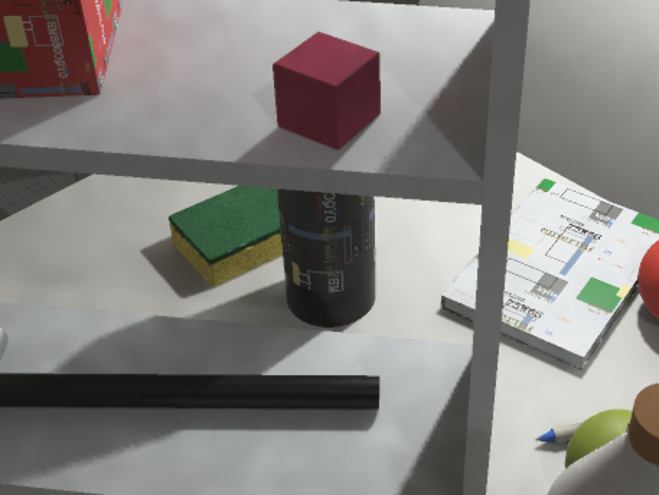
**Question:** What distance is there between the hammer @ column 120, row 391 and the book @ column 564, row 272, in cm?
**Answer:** Measured in 3D, the distance from the hammer @ column 120, row 391 to the book @ column 564, row 272 is 37.7 cm.

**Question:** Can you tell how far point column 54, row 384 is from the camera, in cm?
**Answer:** The depth of point column 54, row 384 is 80.3 cm.

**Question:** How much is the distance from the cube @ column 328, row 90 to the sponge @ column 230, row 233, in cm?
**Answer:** Taking depth into account, the cube @ column 328, row 90 and the sponge @ column 230, row 233 are 42.1 cm apart.

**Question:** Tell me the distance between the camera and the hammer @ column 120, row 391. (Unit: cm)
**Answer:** The estimated depth of the hammer @ column 120, row 391 from the camera is 79.8 cm.

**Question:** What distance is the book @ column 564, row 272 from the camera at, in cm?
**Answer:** In camera coordinates, the book @ column 564, row 272 has a depth of 90.5 cm.

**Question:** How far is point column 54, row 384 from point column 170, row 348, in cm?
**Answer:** Between point column 54, row 384 and point column 170, row 348, the distance is 9.6 cm.

